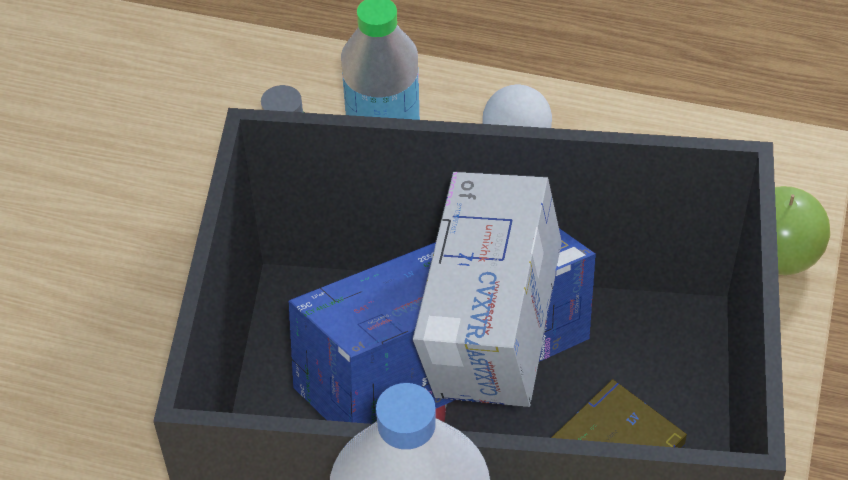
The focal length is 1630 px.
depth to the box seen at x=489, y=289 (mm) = 1008
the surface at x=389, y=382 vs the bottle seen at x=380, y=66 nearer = surface at x=389, y=382
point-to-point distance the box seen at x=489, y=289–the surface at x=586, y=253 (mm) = 126
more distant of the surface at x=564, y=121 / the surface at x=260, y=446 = surface at x=564, y=121
